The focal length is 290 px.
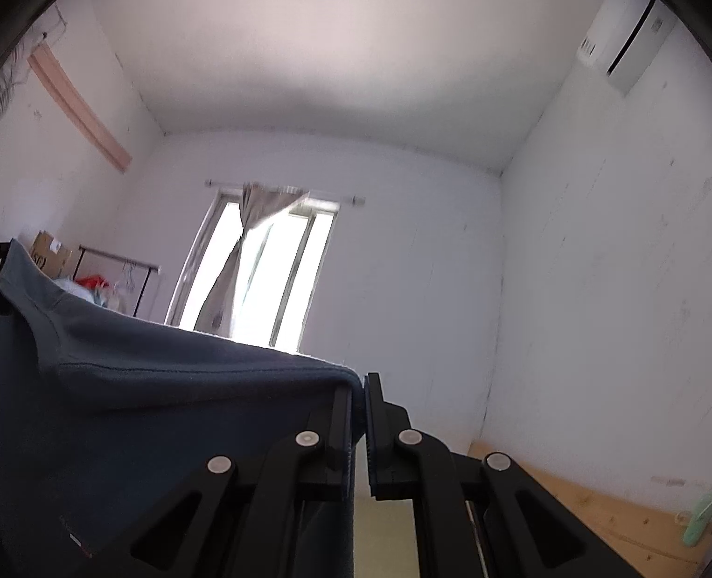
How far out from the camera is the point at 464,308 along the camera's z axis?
172.6 centimetres

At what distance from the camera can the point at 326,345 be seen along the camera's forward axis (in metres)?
1.64

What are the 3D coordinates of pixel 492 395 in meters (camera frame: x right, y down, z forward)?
(0.816, 0.629, 1.497)

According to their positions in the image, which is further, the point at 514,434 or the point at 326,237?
the point at 326,237

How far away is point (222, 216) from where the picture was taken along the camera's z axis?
6.365ft

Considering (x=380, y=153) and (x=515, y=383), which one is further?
(x=380, y=153)

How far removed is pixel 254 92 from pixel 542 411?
270.2 centimetres

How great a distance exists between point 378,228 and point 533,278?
40.30 inches

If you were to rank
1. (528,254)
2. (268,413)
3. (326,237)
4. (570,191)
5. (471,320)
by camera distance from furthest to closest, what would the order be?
(326,237) → (471,320) → (528,254) → (570,191) → (268,413)

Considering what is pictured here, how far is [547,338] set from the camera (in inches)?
44.12

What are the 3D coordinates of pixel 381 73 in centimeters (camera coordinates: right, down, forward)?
(16.4, -139.9, 146.8)

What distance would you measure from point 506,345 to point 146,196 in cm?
298.8

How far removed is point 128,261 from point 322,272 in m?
1.44

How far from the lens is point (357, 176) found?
2005 millimetres

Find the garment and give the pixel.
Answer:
(152, 403)

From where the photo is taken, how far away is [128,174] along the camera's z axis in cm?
188.3

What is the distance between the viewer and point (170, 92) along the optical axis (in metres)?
1.66

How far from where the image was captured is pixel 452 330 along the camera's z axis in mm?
1684
